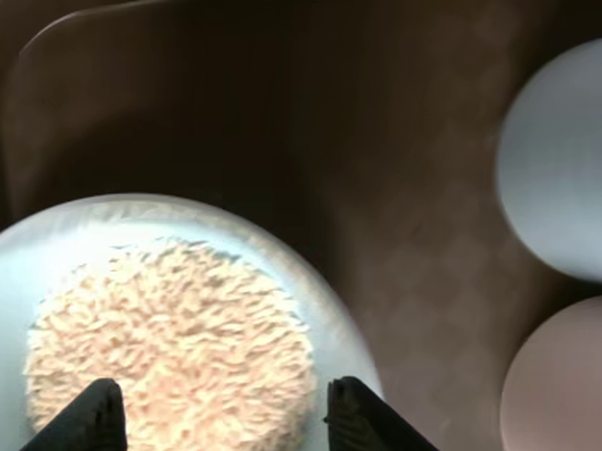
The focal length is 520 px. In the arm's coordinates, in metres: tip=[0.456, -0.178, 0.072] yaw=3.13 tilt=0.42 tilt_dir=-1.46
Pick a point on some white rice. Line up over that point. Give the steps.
White rice: at (167, 318)
Going straight down, the gripper lands at: (233, 321)
Offset right in the image: about -0.021 m
Offset up in the image: about 0.001 m
Image right, in the arm's axes = (cos(yaw), sin(yaw)) = (cos(3.13), sin(3.13)) = (-1.000, 0.012)
Image up, in the arm's axes = (-sin(yaw), cos(yaw)) = (-0.012, -1.000)
Move = offset right * image right + offset up * image up = -0.021 * (-1.000, 0.012) + 0.001 * (-0.012, -1.000) = (0.021, -0.001) m
Goal = tip + move = (0.456, -0.178) + (0.021, -0.001) = (0.477, -0.179) m
Distance to move = sqrt(0.021^2 + (-0.001)^2) = 0.021 m
Lined up before the move (within 0.02 m)? 0.021 >= 0.02, so no
